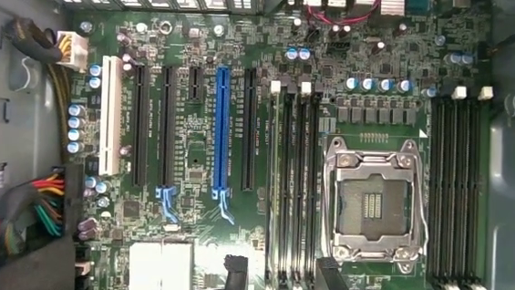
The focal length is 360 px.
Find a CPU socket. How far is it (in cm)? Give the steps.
Location: (373, 216)
Edges: (373, 261), (376, 151)
Size in pixels = √((376 - 373)² + (261 - 151)²) = 110 px
Actual size ≈ 8.3 cm
Depth = focal length × actual size / size in pixels = 360 × 8.3 / 110 = 27.2 cm
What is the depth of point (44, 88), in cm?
24.9
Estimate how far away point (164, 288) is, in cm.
26.2
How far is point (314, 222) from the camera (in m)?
0.272
